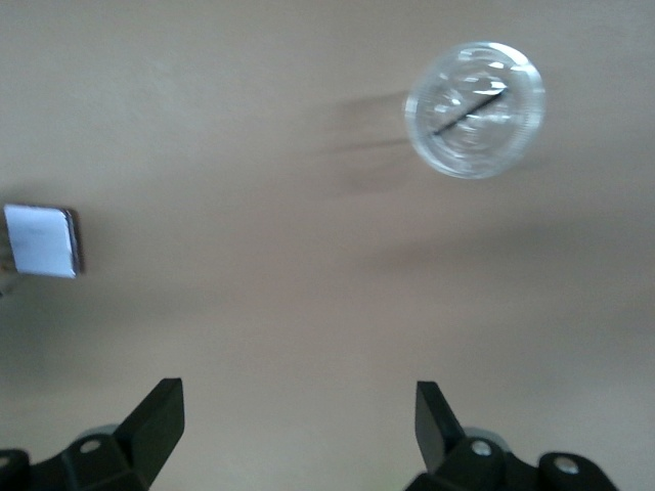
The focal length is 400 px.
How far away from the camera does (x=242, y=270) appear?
0.495 m

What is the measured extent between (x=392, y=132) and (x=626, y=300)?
1.191ft

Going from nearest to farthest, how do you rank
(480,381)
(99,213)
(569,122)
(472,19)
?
(472,19) → (569,122) → (99,213) → (480,381)

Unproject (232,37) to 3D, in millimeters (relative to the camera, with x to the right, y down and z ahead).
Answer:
(-102, -221, 414)

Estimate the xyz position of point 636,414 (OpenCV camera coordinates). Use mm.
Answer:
(423, 232, 543)

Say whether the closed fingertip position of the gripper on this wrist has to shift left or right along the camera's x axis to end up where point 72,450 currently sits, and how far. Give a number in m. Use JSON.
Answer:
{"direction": "left", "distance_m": 0.057}

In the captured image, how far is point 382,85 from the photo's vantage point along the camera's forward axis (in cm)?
42.3

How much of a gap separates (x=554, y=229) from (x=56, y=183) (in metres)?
0.594

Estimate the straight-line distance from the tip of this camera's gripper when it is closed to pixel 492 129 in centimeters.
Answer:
24.0

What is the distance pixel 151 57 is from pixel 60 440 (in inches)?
22.15

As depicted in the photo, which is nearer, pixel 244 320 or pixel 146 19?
pixel 146 19

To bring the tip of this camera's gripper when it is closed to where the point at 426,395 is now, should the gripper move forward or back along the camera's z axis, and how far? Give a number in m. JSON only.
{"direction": "back", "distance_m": 0.031}

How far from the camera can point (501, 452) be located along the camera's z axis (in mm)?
103

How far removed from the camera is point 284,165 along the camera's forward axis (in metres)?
0.453

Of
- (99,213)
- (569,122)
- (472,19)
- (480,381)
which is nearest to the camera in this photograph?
(472,19)

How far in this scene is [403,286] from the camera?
495mm

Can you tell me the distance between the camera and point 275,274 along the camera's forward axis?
49.5 centimetres

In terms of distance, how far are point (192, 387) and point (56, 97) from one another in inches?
15.63

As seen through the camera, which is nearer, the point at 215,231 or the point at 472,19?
the point at 472,19

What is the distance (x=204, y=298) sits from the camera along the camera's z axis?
508 millimetres

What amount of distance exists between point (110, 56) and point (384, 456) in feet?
2.047

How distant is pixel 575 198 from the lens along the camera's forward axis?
1.491 feet

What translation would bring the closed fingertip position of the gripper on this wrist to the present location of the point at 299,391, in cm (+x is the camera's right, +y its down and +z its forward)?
(-3.2, 14.0, 38.4)

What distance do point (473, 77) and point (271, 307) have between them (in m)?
0.350

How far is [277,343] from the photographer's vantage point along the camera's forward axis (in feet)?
1.723

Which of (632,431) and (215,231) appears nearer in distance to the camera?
(215,231)

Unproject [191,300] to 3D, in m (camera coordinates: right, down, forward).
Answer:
(-0.178, 0.069, 0.510)
